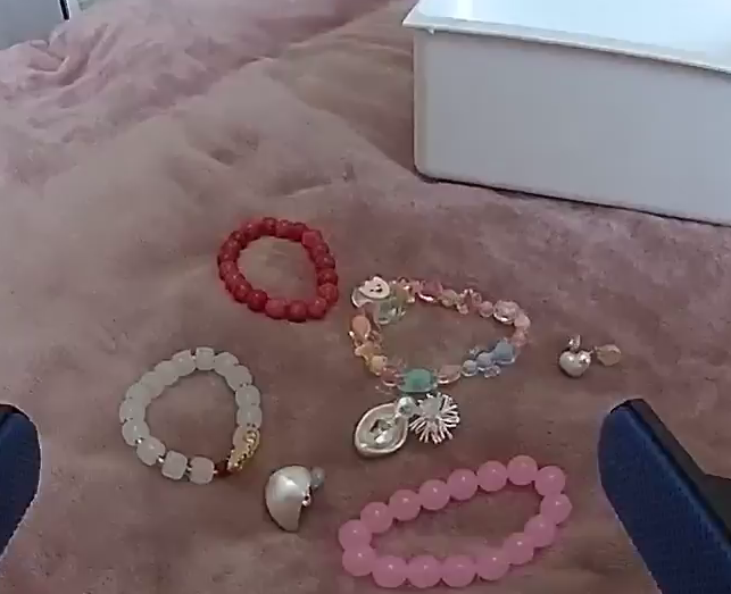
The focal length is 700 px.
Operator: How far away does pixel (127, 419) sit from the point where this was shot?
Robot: 26.4 centimetres or so.
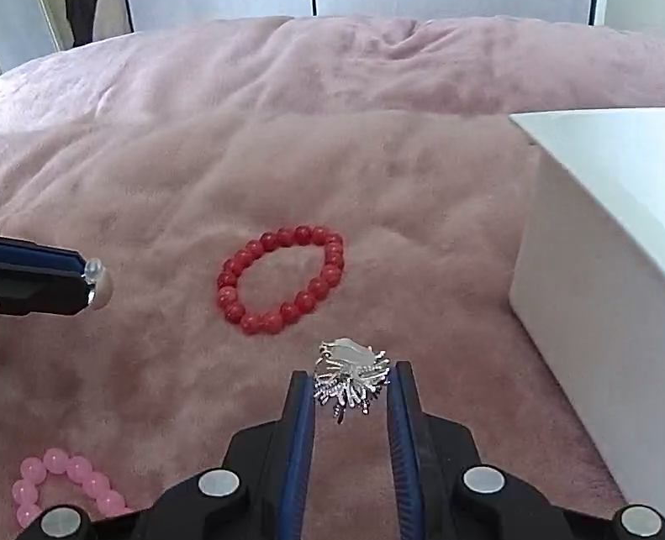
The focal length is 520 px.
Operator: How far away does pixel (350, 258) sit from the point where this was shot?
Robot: 26.8 centimetres or so.
